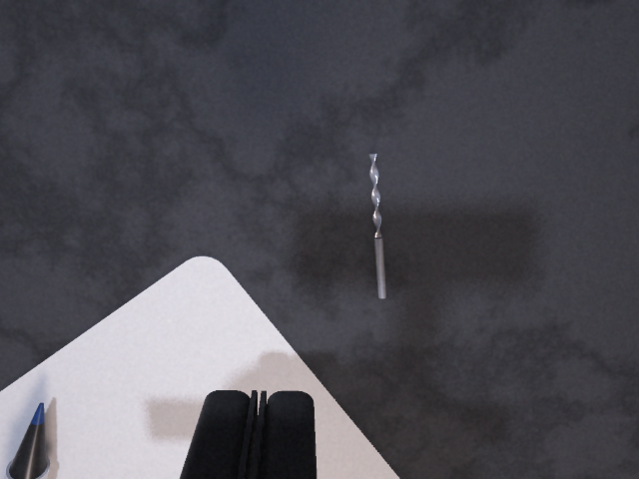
(1) How far is point (66, 185) located from point (593, 442) in cm? A rough figure will do. Number only.
Solution: 25
(2) If I'm looking through this camera, how far away is point (81, 204) in cm? A rough figure will do. Number only.
Solution: 15
(3) Does point (593, 442) sit beyond the 40 cm mark from the camera? Write 1 for yes and 0 for no.
Solution: 0
(4) Estimate depth: point (66, 185). [cm] A rough figure will do. Number only.
Solution: 15
(5) From this vantage point, how far off is point (354, 390) in cm? A rough figure will do. Number only.
Solution: 18
(6) Quick check: how far is point (293, 242) from point (81, 204) in cm? A rough figure will do. Number only.
Solution: 8
